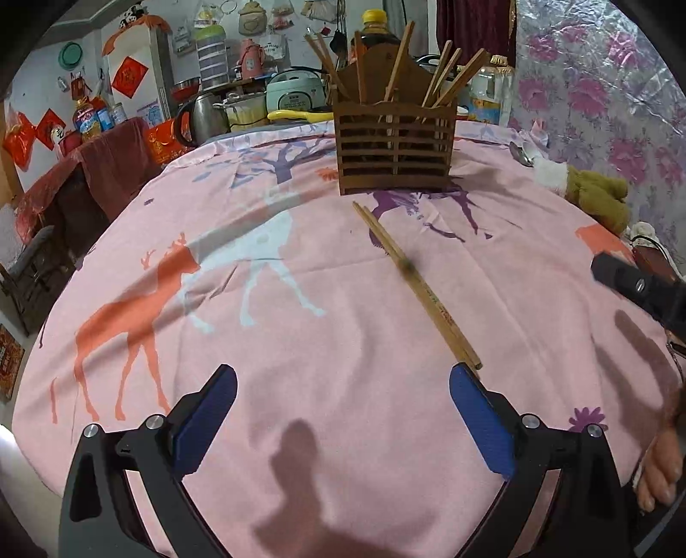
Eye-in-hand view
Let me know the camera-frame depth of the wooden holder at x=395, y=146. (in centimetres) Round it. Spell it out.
twenty-seven centimetres
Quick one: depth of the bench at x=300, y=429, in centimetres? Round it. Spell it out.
thirteen centimetres
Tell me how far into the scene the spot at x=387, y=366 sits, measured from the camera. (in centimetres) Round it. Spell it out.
sixteen centimetres
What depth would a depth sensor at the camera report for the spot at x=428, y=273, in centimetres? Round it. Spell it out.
twenty-one centimetres
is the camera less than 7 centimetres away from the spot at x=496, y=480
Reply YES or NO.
NO
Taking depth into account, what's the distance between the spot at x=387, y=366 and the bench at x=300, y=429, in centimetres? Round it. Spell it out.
six centimetres
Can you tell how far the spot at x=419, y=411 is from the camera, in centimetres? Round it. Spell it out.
thirteen centimetres
